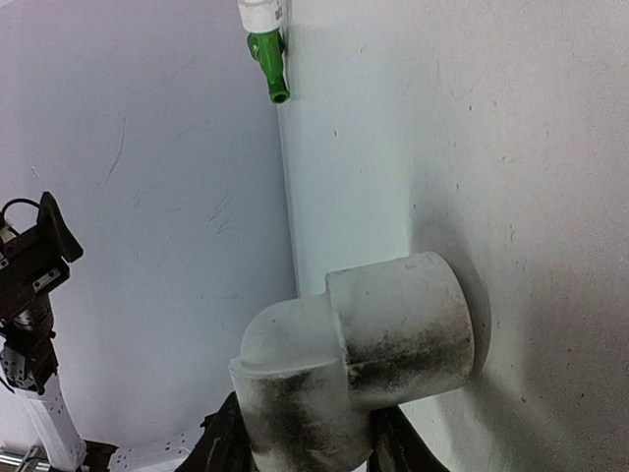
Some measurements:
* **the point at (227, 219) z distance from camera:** 53.7 cm.
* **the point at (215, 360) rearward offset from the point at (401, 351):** 51.8 cm.
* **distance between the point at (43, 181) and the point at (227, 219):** 35.5 cm.
